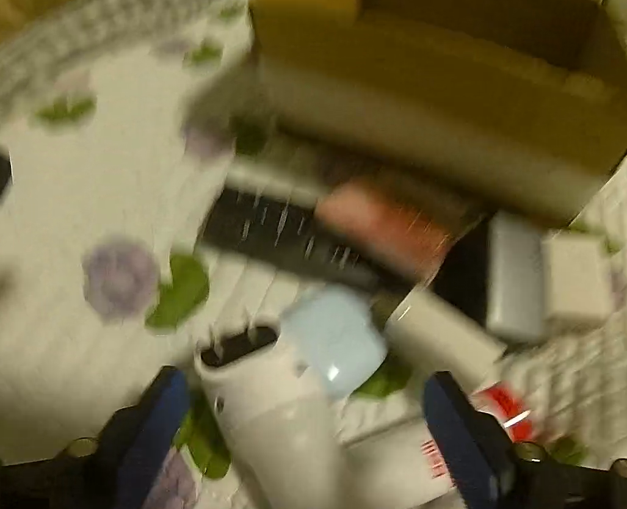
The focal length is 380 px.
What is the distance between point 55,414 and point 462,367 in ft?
0.57

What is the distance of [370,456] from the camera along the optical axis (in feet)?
0.42

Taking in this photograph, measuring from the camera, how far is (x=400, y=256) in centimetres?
18.2

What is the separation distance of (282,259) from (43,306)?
0.401 feet

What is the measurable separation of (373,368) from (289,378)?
6.1cm

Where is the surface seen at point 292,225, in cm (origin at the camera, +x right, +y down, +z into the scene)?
(-1.1, -1.5, 19.9)

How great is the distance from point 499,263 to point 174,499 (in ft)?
0.59

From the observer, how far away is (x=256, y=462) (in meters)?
0.12

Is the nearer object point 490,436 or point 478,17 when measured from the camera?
point 490,436

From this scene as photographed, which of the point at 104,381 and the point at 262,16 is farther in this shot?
the point at 262,16

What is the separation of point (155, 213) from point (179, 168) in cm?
3.6

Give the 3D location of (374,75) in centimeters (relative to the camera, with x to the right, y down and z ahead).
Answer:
(3.1, -9.2, 17.6)

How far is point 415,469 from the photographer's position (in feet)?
0.40

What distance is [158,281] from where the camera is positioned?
0.18m

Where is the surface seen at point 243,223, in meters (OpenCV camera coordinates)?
(-0.037, -0.017, 0.196)

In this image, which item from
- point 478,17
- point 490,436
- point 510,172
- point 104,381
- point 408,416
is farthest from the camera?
point 478,17

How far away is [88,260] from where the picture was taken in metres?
0.16

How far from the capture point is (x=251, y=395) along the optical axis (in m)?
0.12

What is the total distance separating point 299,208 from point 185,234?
64 millimetres

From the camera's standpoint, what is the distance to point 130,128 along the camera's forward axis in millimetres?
211

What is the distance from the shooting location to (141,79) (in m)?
0.23

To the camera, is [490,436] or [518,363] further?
[518,363]

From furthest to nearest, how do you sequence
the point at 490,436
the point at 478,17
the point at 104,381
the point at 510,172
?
1. the point at 478,17
2. the point at 510,172
3. the point at 104,381
4. the point at 490,436
